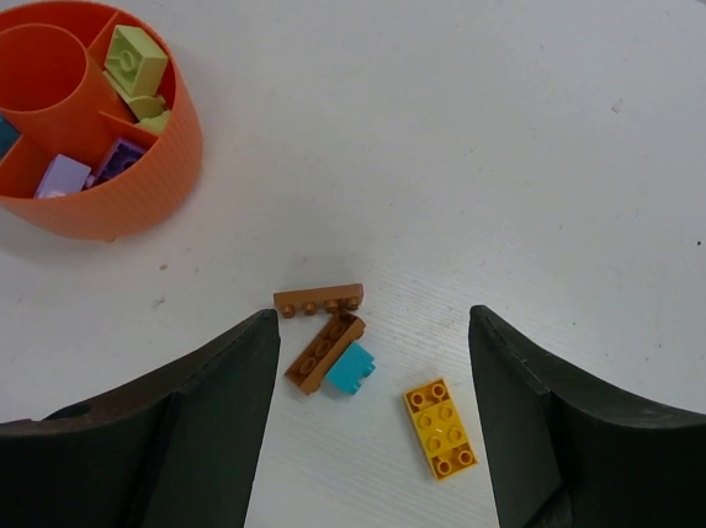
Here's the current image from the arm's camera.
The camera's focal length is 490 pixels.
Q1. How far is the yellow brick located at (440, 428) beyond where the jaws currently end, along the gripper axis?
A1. 4.2 cm.

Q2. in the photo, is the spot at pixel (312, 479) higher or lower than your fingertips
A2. Lower.

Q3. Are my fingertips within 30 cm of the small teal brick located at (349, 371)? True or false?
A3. True.

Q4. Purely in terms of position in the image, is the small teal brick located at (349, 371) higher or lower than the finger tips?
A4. Lower.

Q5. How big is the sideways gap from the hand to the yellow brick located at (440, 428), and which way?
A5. Right 4.0 cm.

